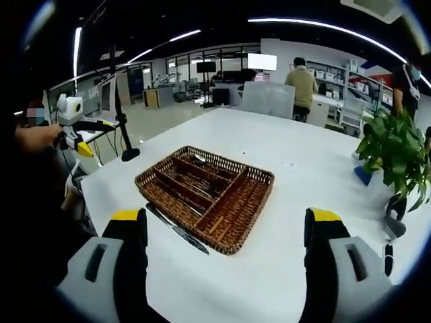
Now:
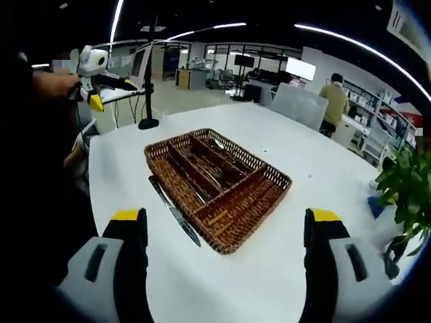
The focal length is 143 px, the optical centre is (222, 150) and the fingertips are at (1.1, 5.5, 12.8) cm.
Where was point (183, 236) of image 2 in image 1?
[190, 248]
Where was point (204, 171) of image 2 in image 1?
[193, 187]
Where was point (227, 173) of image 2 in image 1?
[214, 184]
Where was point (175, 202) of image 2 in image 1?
[176, 222]
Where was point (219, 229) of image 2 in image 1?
[220, 234]
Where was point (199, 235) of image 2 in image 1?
[205, 244]
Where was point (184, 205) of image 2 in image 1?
[184, 222]
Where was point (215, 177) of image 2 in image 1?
[204, 189]
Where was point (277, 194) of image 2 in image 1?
[263, 190]
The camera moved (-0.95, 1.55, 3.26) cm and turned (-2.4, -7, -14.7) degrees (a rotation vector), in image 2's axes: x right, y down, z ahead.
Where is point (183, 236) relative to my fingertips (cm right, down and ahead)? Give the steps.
In image 1: (190, 248)
Lens distortion: too large to triangulate
Depth by eye ≈ 23.3 cm
Right of the camera ≈ -7.6 cm
Down from the camera ≈ 16.7 cm
From the fingertips = (right, down, depth) - fingertips = (-7.6, 16.7, 23.3) - (1.1, 5.5, 12.8) = (-8.7, 11.2, 10.5) cm
If I closed now, would that point be between the fingertips? no
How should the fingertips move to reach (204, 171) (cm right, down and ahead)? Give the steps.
In image 1: (193, 187)
Lens distortion: small
Corrected for the turn = (193, 187) rotated by (2.4, 7, 14.7) degrees = (203, 174)
Disparity in y = 174 - 171 = 3 px, too small to triangulate
Depth by eye ≈ 39.0 cm
Right of the camera = (x - centre x) * depth / focal length = (204 - 222) * 39.0 / 143 = -4.9 cm
Down from the camera = (y - centre y) * depth / focal length = (171 - 150) * 39.0 / 143 = 5.7 cm
From the fingertips = (right, down, depth) - fingertips = (-4.9, 5.7, 39.0) - (1.1, 5.5, 12.8) = (-6.0, 0.2, 26.2) cm
If I closed now, would that point be between the fingertips? no
